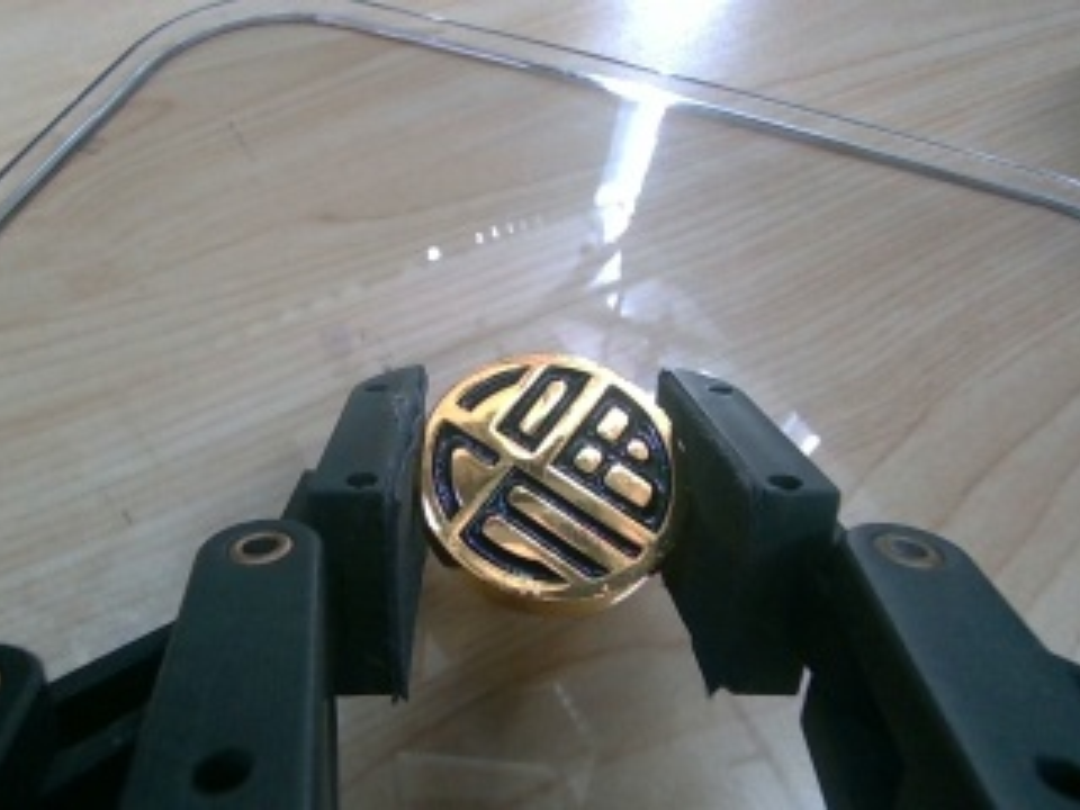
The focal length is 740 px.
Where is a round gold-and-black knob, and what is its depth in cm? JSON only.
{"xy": [551, 484], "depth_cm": 8.5}
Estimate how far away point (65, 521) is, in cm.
11.7
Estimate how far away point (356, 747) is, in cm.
10.2
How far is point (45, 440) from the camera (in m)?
0.124
